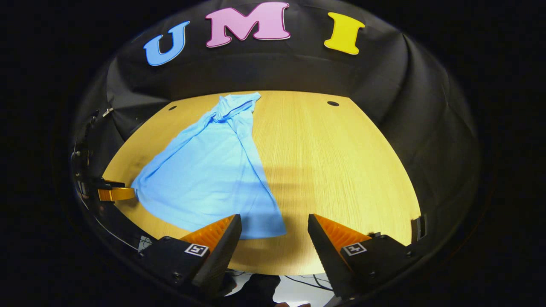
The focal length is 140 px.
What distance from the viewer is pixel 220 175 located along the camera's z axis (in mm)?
253

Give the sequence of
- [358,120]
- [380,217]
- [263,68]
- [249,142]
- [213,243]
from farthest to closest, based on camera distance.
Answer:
[263,68] → [358,120] → [249,142] → [380,217] → [213,243]

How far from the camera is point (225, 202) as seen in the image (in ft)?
0.700

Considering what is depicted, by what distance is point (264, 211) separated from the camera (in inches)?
7.99

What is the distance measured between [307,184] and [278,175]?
0.059 m

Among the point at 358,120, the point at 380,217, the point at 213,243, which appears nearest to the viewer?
the point at 213,243

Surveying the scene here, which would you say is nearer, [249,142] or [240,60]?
[249,142]

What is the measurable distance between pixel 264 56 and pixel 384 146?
604mm

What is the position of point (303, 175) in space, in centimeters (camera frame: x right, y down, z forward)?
(5.6, 3.9, 25.5)

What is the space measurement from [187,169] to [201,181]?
0.198 feet

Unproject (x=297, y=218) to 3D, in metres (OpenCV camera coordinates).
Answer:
(0.037, 0.110, 0.194)

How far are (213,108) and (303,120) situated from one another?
0.339 meters

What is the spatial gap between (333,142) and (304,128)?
92mm

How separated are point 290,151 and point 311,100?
0.364 meters

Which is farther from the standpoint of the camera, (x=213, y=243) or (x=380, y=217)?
(x=380, y=217)

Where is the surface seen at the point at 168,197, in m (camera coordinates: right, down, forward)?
(-0.218, 0.094, 0.208)

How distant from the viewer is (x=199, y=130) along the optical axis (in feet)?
1.174

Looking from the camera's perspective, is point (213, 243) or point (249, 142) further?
point (249, 142)

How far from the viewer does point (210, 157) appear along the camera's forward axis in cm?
28.7

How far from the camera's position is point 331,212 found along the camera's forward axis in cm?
19.7

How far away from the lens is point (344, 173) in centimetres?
25.4

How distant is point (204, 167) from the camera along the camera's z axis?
0.878ft

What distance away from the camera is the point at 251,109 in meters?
0.444
